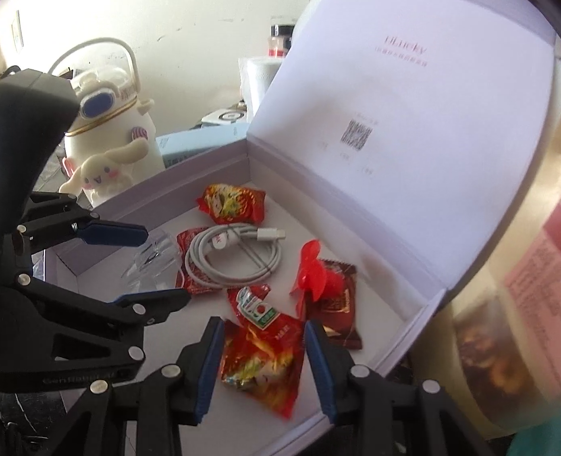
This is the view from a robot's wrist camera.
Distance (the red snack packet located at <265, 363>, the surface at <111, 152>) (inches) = 7.8
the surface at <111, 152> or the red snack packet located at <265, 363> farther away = surface at <111, 152>
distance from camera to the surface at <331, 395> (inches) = 2.5
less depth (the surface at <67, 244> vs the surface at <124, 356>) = surface at <124, 356>
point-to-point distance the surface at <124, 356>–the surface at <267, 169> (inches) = 7.9
